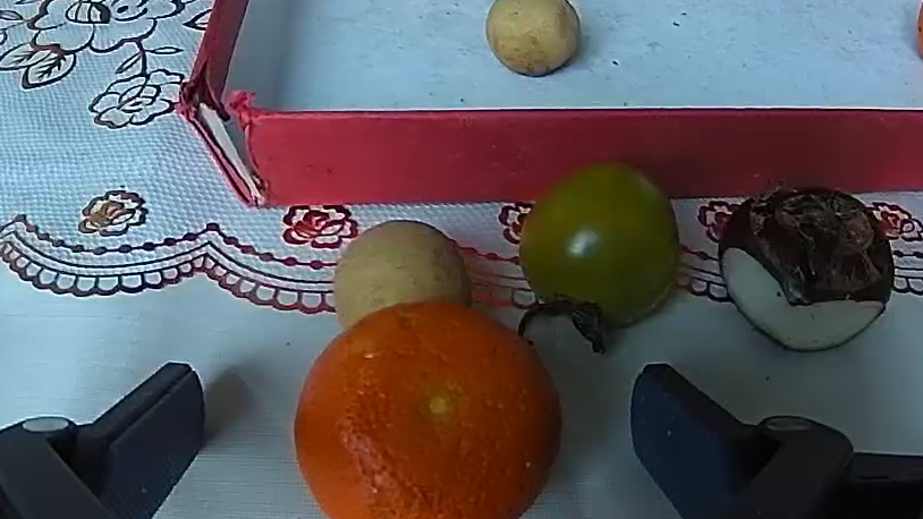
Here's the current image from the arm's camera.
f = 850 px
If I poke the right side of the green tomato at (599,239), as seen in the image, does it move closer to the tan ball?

yes

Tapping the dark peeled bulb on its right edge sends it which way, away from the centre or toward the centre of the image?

toward the centre

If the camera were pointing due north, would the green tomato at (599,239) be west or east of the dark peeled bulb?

west

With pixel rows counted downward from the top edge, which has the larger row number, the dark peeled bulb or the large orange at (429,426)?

the large orange

